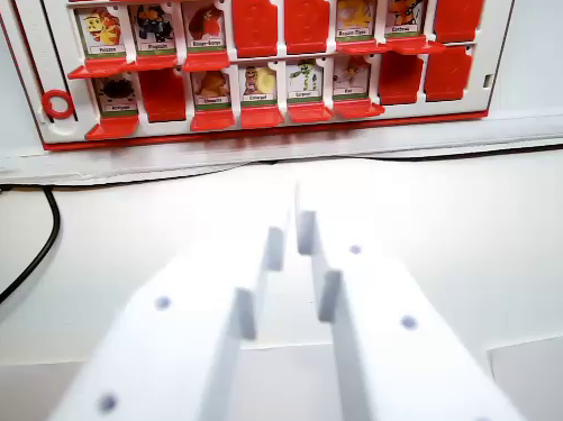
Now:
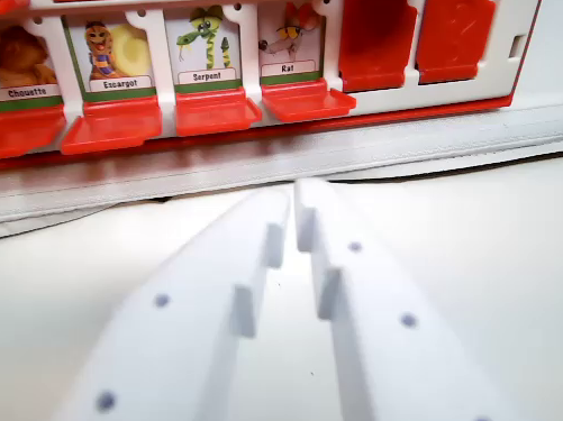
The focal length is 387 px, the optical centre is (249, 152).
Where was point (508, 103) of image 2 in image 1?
[485, 115]
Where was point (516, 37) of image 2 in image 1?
[486, 76]
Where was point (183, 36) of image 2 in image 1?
[293, 73]
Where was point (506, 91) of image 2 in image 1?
[483, 107]
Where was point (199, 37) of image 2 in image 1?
[301, 74]
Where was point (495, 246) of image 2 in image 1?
[473, 201]
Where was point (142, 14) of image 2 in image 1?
[275, 63]
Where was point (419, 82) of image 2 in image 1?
[426, 100]
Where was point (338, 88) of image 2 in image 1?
[377, 102]
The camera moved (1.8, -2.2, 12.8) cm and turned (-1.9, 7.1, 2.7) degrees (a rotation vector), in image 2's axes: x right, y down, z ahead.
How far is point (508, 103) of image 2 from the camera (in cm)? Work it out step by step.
Match in image 1: (485, 115)
Lens distortion: small
With the camera's turn undone = (485, 115) rotated by (1.9, -7.1, -2.7) degrees = (422, 95)
Parallax in x = 422 − 508 = -86 px
Pixels from centre = 422 − 249 = 173 px
Depth = (focal length × move right − pixels from centre × move ahead) ÷ parallax = (387 × 1.8 − 173 × 12.8) ÷ (-86) = (696.6 − 2214.4) ÷ (-86) = -1517.8 ÷ (-86) = 17.6 cm
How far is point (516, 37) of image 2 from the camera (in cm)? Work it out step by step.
Match in image 1: (486, 76)
Lens distortion: small
With the camera's turn undone = (486, 76) rotated by (1.9, -7.1, -2.7) degrees = (422, 58)
Parallax in x = 422 − 516 = -94 px
Pixels from centre = 422 − 249 = 173 px
Depth = (focal length × move right − pixels from centre × move ahead) ÷ parallax = (387 × 1.8 − 173 × 12.8) ÷ (-94) = (696.6 − 2214.4) ÷ (-94) = -1517.8 ÷ (-94) = 16.1 cm
